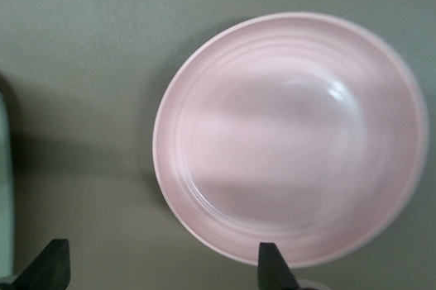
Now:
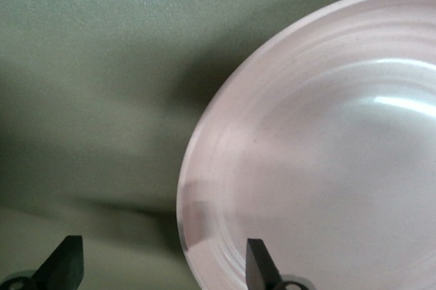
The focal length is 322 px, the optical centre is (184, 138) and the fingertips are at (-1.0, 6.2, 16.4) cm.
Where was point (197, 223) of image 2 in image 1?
[171, 180]
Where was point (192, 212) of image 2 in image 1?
[166, 173]
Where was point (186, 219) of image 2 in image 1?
[163, 179]
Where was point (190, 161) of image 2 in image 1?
[157, 138]
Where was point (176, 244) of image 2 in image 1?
[161, 199]
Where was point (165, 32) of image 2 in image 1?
[138, 58]
